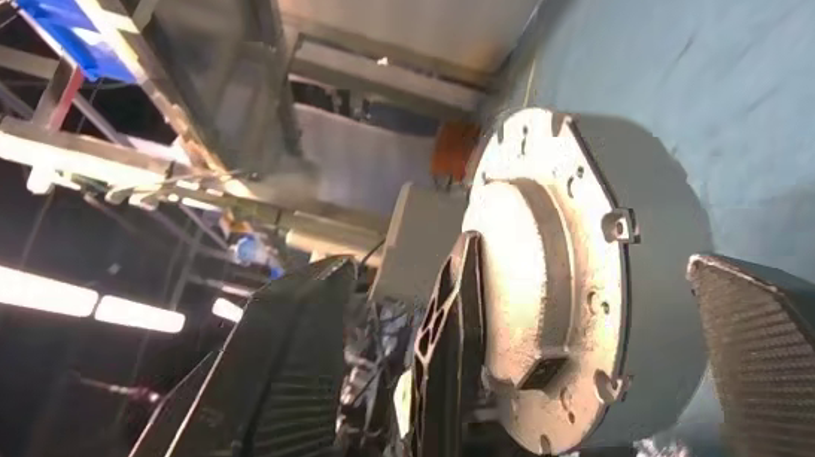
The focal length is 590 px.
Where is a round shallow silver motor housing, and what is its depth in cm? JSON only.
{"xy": [589, 216], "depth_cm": 11.6}
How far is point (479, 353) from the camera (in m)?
0.154
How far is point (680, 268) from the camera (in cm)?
10.8
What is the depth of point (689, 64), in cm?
31.1
